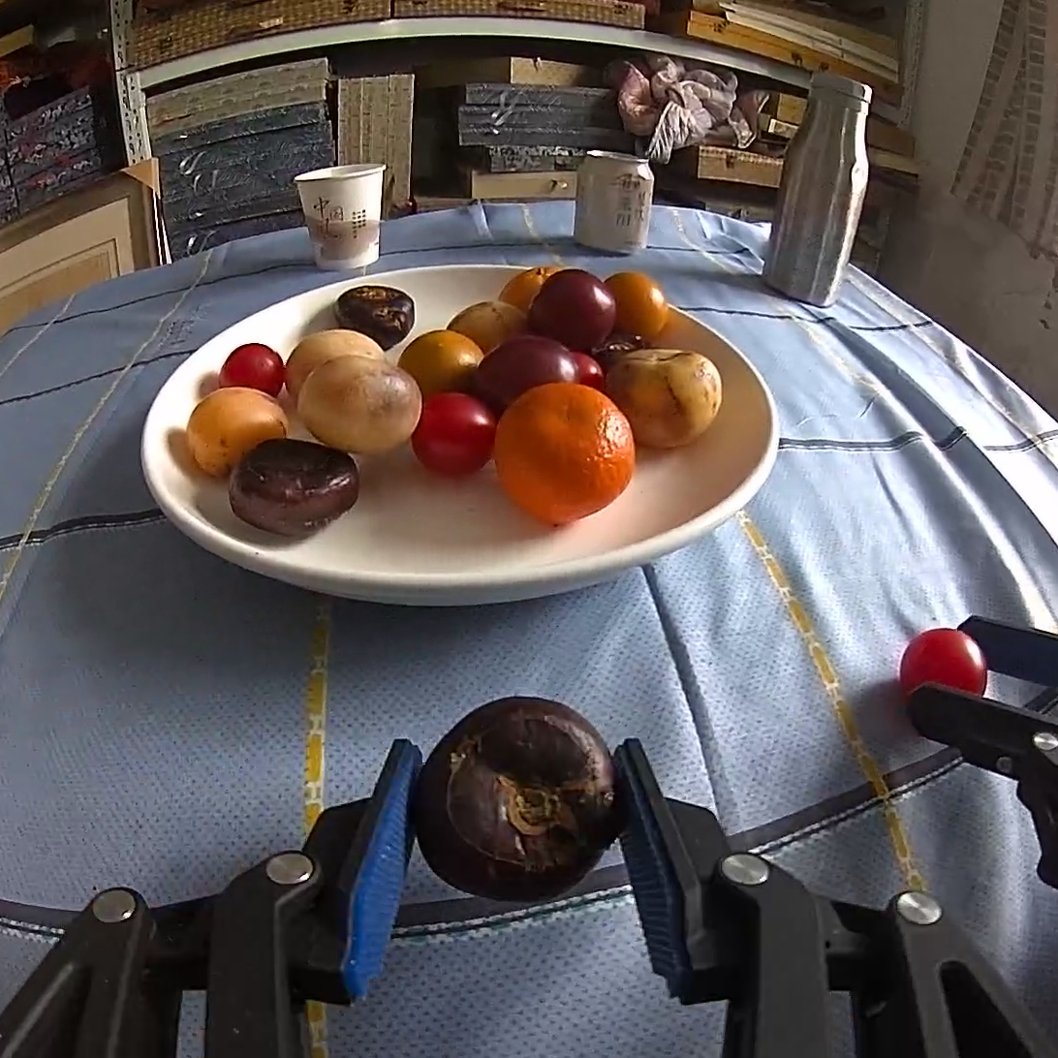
Query: Suppose the image were accidentally flipped horizontally. Would the red tomato seen at column 455, row 433 then show up to the left or right of the tall silvery bottle seen at column 811, row 228?
(A) right
(B) left
Result: (A) right
Query: In a camera coordinate system whose z axis points into the scene, would the red tomato seen at column 455, row 433 sit at a lower z than the dark brown fruit seen at column 514, row 813?
(A) yes
(B) no
Result: (B) no
Query: If the image were flipped vertically, which would be further left, the tall silvery bottle seen at column 811, row 228 or the dark brown fruit seen at column 514, row 813?
(A) the dark brown fruit
(B) the tall silvery bottle
Result: (A) the dark brown fruit
Query: Tap the paper cup seen at column 342, row 201 on its left side, camera view. Does the paper cup seen at column 342, row 201 end up farther or closer, relative to the dark brown fruit seen at column 514, row 813?
(A) closer
(B) farther
Result: (A) closer
Query: Would the red tomato seen at column 455, row 433 need a longer hook than the paper cup seen at column 342, row 201 to pull it in to the camera?
(A) yes
(B) no
Result: (B) no
